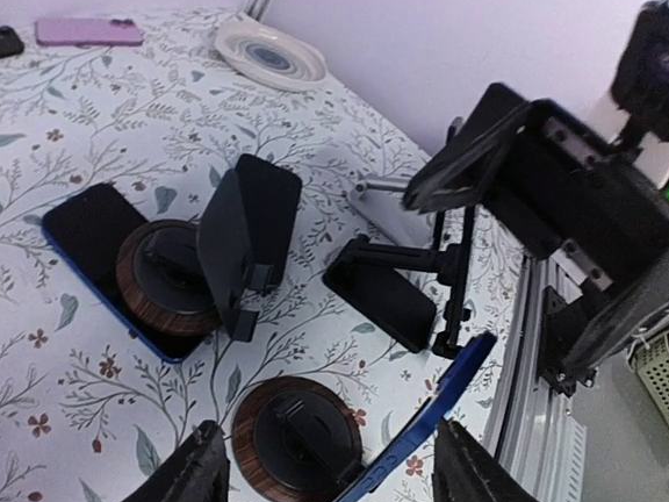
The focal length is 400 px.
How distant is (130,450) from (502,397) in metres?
0.346

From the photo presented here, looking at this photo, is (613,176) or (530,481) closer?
(613,176)

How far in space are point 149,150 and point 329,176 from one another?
0.204 metres

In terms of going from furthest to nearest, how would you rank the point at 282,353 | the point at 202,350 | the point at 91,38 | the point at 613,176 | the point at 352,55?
the point at 352,55
the point at 91,38
the point at 282,353
the point at 202,350
the point at 613,176

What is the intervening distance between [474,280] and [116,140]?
43.2 centimetres

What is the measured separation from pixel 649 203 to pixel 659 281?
38 mm

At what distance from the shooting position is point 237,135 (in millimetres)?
413

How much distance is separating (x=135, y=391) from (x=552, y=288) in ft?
1.930

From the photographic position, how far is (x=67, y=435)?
0.565ft

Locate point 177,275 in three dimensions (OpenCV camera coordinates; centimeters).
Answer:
(-10.5, 1.7, 25.0)

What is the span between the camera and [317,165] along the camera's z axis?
0.454 meters

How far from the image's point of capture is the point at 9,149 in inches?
9.81

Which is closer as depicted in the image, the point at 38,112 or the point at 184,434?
the point at 184,434

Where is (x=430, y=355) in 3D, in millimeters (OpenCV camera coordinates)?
(90, 98, 357)

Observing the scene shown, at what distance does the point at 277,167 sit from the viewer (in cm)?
39.3

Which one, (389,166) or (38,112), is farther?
(389,166)

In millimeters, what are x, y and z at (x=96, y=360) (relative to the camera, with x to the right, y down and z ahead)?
(-146, 68, 208)

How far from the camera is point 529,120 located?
174mm

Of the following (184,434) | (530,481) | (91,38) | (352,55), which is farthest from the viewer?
(352,55)

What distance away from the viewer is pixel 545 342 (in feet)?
1.520

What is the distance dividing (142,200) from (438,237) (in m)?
0.285

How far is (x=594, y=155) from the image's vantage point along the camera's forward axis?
6.00 inches

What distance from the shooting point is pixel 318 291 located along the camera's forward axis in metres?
0.337
